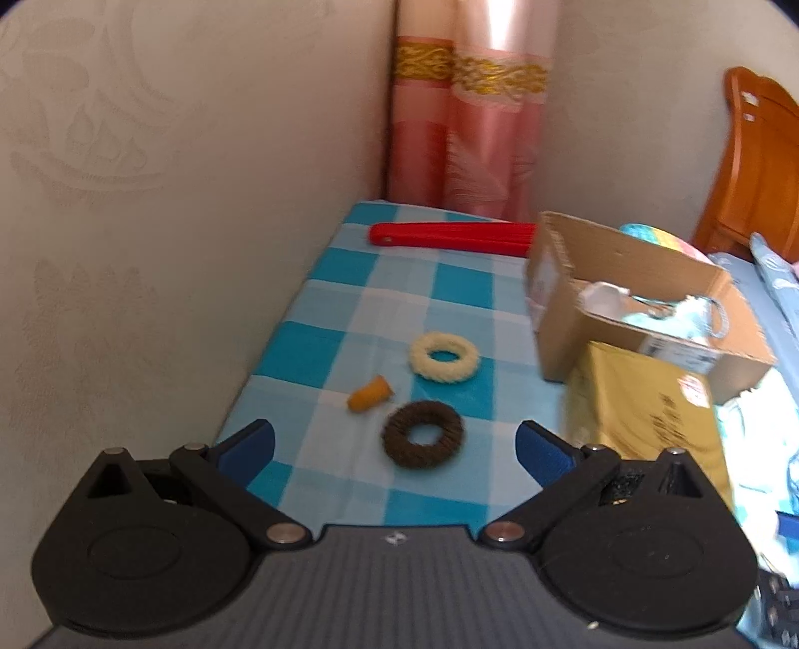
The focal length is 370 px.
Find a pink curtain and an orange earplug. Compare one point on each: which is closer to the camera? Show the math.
Pink curtain: pixel (469, 135), depth ≈ 43.2 cm
Orange earplug: pixel (369, 394), depth ≈ 22.2 cm
Depths: 22.2 < 43.2
Closer to the camera: orange earplug
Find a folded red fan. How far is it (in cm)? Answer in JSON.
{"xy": [449, 237], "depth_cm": 36.7}
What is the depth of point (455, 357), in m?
0.26
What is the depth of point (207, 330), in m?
0.18
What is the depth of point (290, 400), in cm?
22.9
